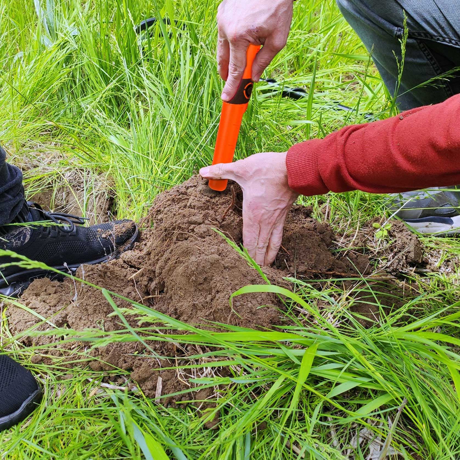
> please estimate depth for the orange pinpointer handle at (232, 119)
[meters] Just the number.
0.739
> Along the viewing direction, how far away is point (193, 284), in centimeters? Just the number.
68.6
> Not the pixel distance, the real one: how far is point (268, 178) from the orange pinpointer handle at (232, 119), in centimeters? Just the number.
10.2
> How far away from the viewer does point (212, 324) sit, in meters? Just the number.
0.658
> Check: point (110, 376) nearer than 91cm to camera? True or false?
True.
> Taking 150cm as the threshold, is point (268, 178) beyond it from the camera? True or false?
False.
